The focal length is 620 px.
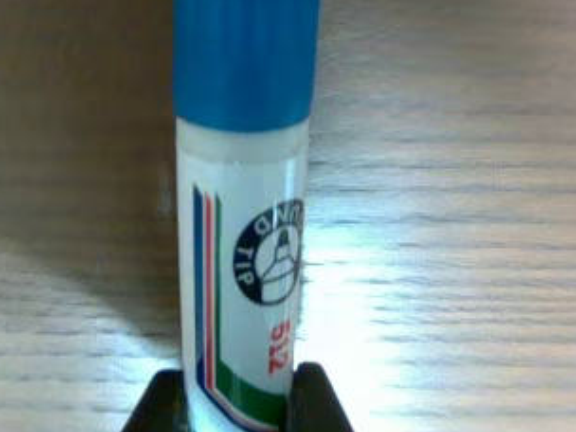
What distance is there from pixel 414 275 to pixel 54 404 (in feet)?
0.214

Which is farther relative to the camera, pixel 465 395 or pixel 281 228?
pixel 465 395

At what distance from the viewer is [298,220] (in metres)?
0.075

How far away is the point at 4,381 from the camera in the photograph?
10.1cm

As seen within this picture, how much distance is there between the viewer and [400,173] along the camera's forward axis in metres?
0.091

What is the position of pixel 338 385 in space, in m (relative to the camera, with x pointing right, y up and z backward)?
(0.008, -0.030, -0.113)

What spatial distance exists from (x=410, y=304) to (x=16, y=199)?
6.4cm

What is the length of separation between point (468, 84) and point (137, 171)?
1.85 inches

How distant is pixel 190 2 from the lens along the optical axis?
0.202 feet

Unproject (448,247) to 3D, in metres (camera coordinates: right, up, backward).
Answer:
(0.025, -0.005, -0.100)

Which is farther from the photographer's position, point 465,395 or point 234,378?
point 465,395

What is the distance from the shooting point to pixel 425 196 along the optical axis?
0.094 m

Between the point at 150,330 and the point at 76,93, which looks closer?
the point at 76,93

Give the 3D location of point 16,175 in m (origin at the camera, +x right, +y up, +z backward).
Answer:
(-0.038, 0.006, -0.082)

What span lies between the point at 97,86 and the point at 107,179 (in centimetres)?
1.4

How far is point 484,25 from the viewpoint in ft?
0.267

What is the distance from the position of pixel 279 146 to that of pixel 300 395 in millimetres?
36

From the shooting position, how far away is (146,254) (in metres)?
0.092

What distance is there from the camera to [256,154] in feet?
0.220

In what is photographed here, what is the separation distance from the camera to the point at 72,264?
0.297ft

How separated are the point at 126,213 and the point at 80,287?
0.050 ft
